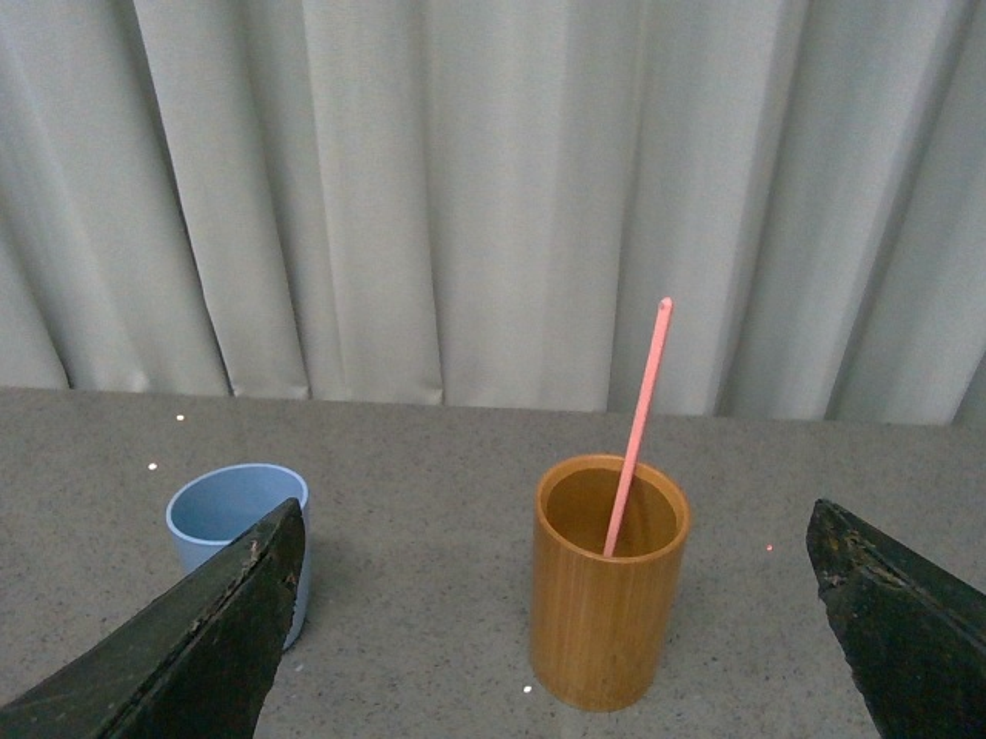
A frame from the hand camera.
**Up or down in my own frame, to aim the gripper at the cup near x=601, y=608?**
Down

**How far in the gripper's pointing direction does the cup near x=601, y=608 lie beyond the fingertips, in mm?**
136 millimeters

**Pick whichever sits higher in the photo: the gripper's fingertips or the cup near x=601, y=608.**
The gripper's fingertips

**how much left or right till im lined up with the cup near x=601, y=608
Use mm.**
47 millimeters to the right

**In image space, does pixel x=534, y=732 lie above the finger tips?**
No

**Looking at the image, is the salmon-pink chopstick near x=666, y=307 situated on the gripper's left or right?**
Right

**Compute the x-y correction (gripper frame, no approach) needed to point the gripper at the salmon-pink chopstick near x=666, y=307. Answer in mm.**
87 millimeters to the right and 66 millimeters down

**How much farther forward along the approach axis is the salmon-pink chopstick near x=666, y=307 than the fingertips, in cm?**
23.7 centimeters

